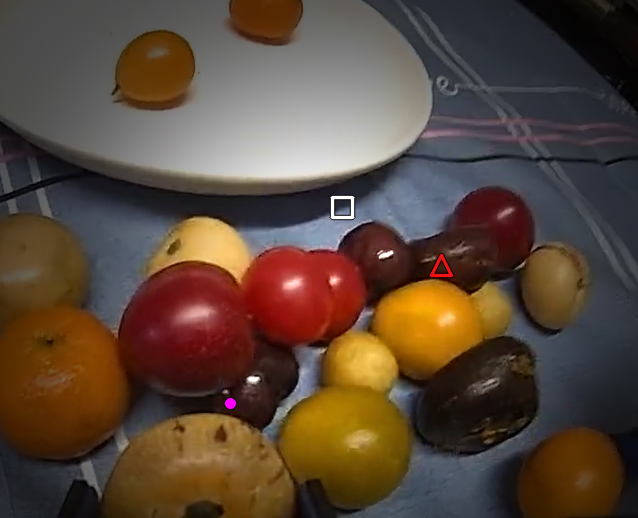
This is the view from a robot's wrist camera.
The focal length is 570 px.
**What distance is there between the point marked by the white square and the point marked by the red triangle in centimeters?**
6.1

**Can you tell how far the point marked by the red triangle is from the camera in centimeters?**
22.2

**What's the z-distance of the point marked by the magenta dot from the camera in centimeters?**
16.9

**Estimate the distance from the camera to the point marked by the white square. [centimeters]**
26.3

